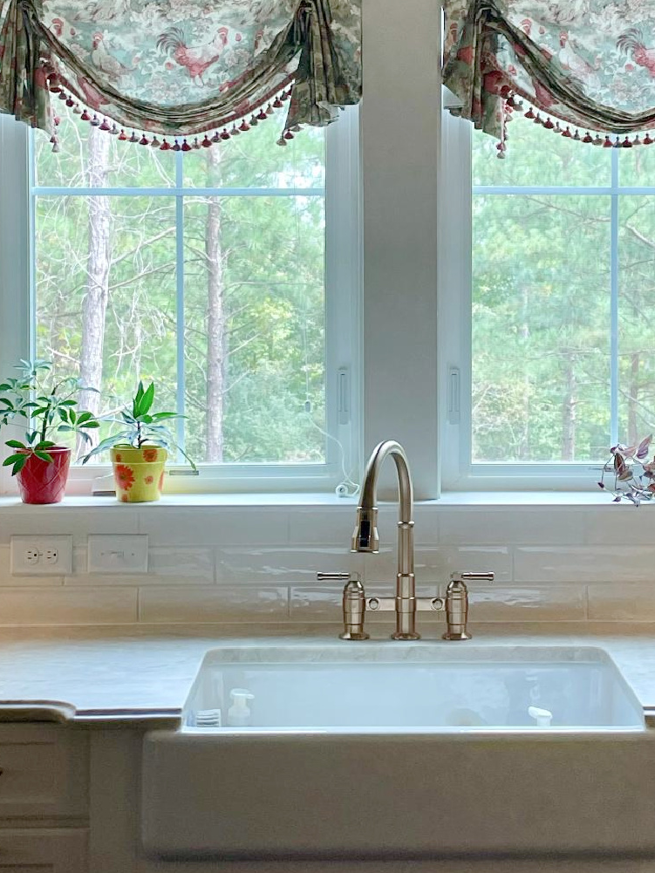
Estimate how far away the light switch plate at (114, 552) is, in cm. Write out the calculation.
Endpoints: (87, 554), (148, 554)
Physical size: about 13.0 cm
Size in pixels = 148 - 87 = 61 px
Focal length: about 1090 px
Distance from the camera = focal length * physical size / size in pixels = 1090 * 13.0 / 61 = 232.3 cm
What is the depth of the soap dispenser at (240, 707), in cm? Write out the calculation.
Endpoints: (242, 688), (236, 727)
Physical size: about 7.6 cm
Size in pixels = sqrt((242 - 236)^2 + (727 - 688)^2) = 39 px
Distance from the camera = focal length * physical size / size in pixels = 1090 * 7.6 / 39 = 212.4 cm
